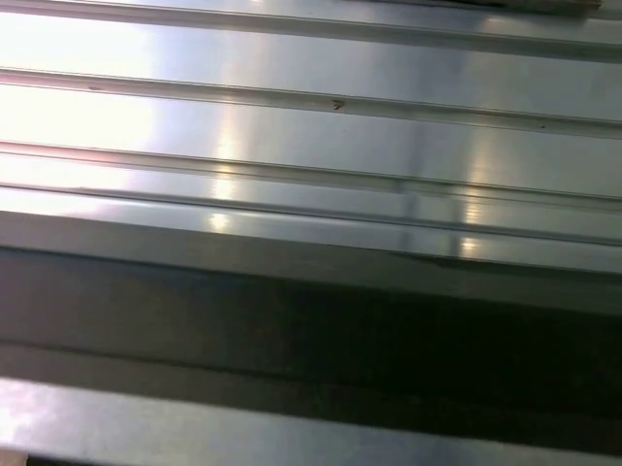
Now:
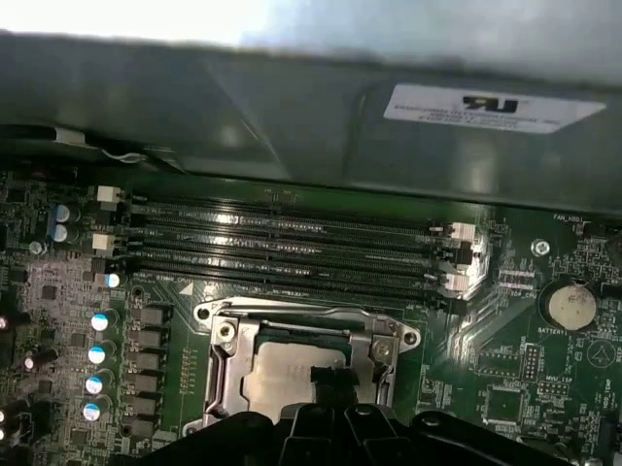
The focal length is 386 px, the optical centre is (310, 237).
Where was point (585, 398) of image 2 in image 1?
out of view
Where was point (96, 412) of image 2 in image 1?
out of view
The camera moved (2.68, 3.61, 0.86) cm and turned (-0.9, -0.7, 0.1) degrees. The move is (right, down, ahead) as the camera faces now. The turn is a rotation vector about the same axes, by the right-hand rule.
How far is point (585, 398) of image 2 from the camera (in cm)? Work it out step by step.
In image 1: out of view, so can't triangulate
Estimated depth ≈ 17.1 cm
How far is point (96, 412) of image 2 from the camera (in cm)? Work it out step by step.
In image 1: out of view, so can't triangulate
Estimated depth ≈ 17.3 cm
